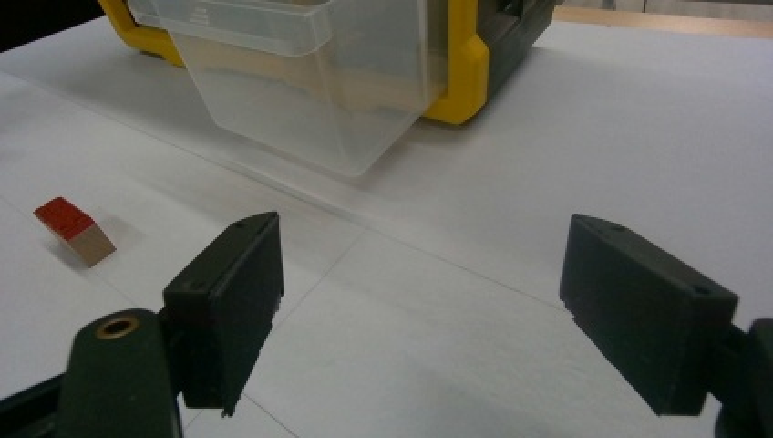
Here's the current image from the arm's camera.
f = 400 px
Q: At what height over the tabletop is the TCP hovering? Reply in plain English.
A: The fingertips are 0.062 metres off the tabletop.
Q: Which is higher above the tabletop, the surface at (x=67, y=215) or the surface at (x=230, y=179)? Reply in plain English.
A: The one that's higher is the surface at (x=67, y=215).
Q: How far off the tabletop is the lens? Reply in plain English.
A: The lens's height over the tabletop is 0.148 metres.
